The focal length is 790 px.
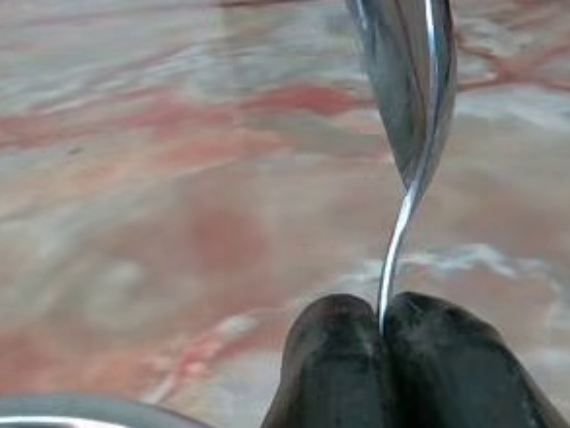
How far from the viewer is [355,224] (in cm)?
32.6

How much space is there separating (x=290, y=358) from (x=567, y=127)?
13.38 inches

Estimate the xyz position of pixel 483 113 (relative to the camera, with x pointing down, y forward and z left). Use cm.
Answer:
(-5.2, 41.1, -10.3)

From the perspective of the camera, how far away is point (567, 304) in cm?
26.5

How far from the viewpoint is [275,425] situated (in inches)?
2.79

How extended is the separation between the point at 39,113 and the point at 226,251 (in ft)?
0.725

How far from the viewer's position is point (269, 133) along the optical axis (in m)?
0.419

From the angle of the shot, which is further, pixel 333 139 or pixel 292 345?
pixel 333 139

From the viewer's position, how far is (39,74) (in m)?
0.552

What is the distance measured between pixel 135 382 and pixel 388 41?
16.7cm

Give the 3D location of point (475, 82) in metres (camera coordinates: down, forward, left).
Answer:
(-0.074, 0.450, -0.108)

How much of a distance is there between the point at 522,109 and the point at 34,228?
0.250 m

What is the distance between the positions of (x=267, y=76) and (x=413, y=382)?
432 mm

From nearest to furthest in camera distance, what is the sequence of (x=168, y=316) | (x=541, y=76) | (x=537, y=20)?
(x=168, y=316) → (x=541, y=76) → (x=537, y=20)

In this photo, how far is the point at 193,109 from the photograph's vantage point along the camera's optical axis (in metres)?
0.459

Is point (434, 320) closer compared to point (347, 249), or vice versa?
point (434, 320)

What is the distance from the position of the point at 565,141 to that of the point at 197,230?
180 millimetres

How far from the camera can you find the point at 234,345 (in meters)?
0.264

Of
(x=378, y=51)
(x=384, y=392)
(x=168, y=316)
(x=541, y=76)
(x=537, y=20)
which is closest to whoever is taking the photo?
(x=384, y=392)

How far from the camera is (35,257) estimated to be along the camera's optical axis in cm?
33.1

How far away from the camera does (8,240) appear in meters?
0.348

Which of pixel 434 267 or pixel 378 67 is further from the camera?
pixel 434 267

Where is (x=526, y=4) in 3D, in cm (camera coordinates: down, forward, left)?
(-14.9, 57.0, -17.3)
